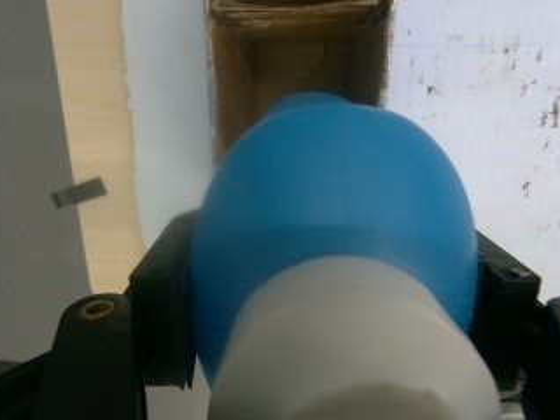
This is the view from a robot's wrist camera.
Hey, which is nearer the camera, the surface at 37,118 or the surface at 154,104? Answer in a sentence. Looking at the surface at 37,118 and the surface at 154,104, the camera sits closer to the surface at 154,104.
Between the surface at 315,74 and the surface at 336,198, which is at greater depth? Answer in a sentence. Of the surface at 315,74 and the surface at 336,198, the camera is farther from the surface at 315,74.
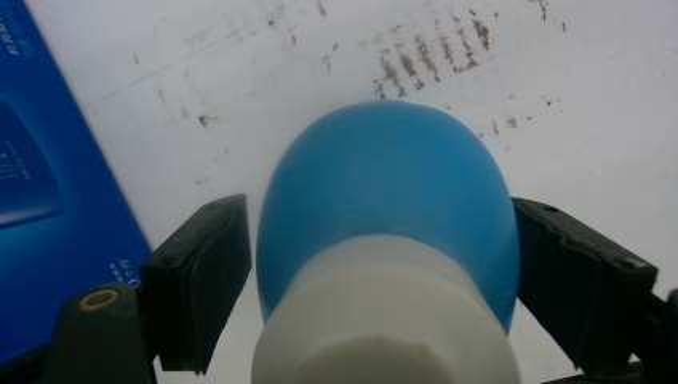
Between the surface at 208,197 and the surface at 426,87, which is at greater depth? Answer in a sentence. Of the surface at 208,197 and the surface at 426,87, the camera is farther from the surface at 208,197.
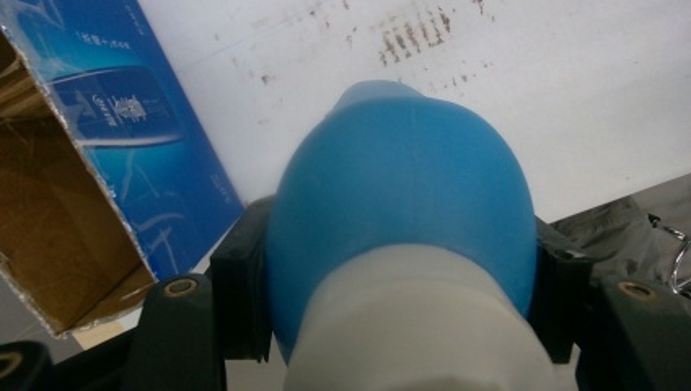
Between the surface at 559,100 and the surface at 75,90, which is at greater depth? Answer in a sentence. Of the surface at 559,100 and the surface at 75,90, the camera is farther from the surface at 559,100.
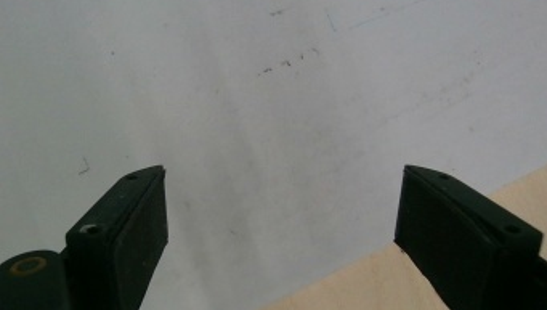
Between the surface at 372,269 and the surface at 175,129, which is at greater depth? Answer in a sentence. Of the surface at 372,269 and the surface at 175,129, the camera is farther from the surface at 372,269.
